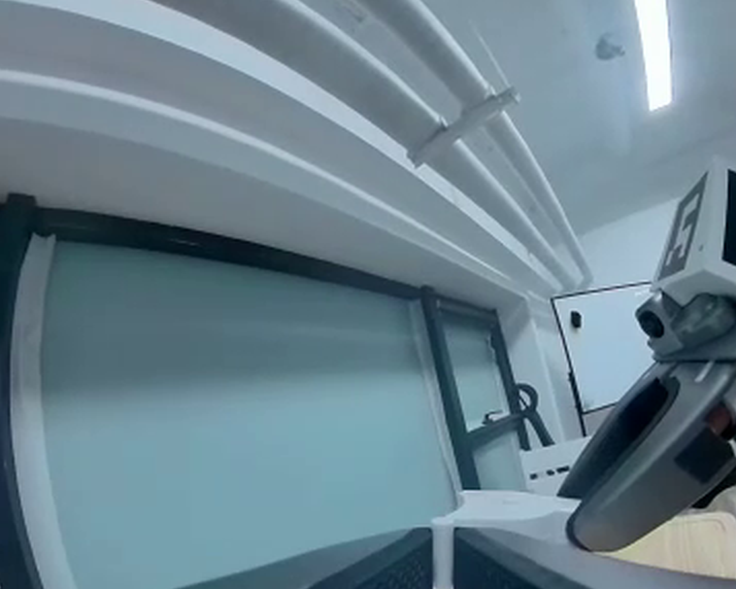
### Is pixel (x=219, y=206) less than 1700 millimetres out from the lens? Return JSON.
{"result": true}

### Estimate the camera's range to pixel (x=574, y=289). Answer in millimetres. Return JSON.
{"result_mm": 2676}

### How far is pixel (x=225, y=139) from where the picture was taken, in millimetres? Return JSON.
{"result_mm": 821}

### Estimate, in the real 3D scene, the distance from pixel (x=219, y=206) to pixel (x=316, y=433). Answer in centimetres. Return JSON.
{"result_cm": 76.8}

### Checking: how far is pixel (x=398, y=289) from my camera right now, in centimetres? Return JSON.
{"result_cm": 161.1}

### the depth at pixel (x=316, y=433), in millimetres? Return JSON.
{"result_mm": 1008}

